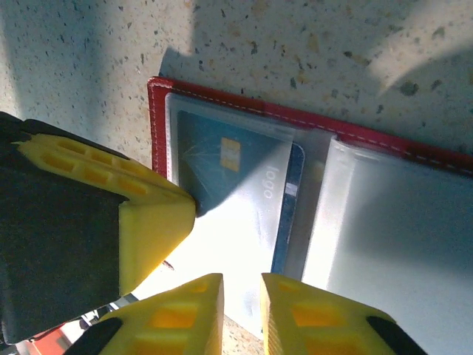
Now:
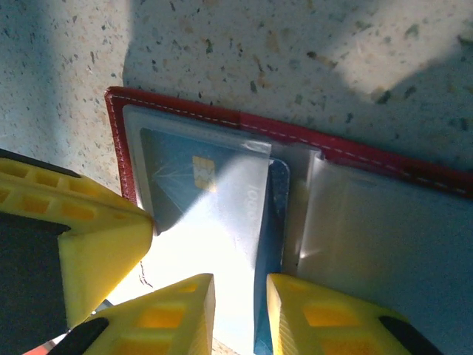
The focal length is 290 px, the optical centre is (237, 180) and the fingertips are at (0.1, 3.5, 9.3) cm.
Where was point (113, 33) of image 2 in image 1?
[164, 37]
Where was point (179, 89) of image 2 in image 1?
[222, 86]
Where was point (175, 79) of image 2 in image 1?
[220, 77]
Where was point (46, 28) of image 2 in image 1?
[100, 34]
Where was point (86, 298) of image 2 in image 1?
[138, 268]
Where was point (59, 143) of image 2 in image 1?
[99, 139]
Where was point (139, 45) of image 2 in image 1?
[188, 47]
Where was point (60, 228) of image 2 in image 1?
[121, 198]
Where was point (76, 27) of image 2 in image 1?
[130, 32]
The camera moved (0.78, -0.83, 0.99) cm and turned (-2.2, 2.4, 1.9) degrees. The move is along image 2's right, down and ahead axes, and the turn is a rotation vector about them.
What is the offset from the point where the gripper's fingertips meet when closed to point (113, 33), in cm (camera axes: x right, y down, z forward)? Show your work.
Same point in image 1: (164, 37)
Lens distortion: small
Without the rotation = (164, 37) rotated by (2.2, -2.4, -1.9) degrees = (144, 24)
Disparity in x = 144 - 113 = 31 px
Pixels from centre = 144 - 237 = -93 px
Depth = (focal length * move right - pixels from centre * move ahead) / disparity = (290 * 0.78 - (-93) * 0.99) / 31 = (226.2 - (-92.07)) / 31 = 318.27 / 31 = 10.3 cm
Right of the camera = (x - centre x) * depth / focal length = (113 - 237) * 10.3 / 290 = -4.4 cm
Down from the camera = (y - centre y) * depth / focal length = (33 - 180) * 10.3 / 290 = -5.2 cm
Offset = (right, down, depth) - fingertips = (-4.4, -5.2, 10.3) - (0.1, 3.5, 9.3) = (-4.5, -8.7, 1.0) cm
If I closed now, would that point be between the fingertips? no
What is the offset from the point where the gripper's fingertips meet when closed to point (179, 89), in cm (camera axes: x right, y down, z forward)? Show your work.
Same point in image 1: (222, 86)
Lens distortion: small
Without the rotation = (222, 86) rotated by (2.2, -2.4, -1.9) degrees = (206, 74)
Disparity in x = 206 - 179 = 27 px
Pixels from centre = 206 - 237 = -31 px
Depth = (focal length * move right - pixels from centre * move ahead) / disparity = (290 * 0.78 - (-31) * 0.99) / 27 = (226.2 - (-30.69)) / 27 = 256.89 / 27 = 9.5 cm
Right of the camera = (x - centre x) * depth / focal length = (179 - 237) * 9.5 / 290 = -1.9 cm
Down from the camera = (y - centre y) * depth / focal length = (89 - 180) * 9.5 / 290 = -3.0 cm
Offset = (right, down, depth) - fingertips = (-1.9, -3.0, 9.5) - (0.1, 3.5, 9.3) = (-2.0, -6.5, 0.2) cm
If I closed now, would that point be between the fingertips? no
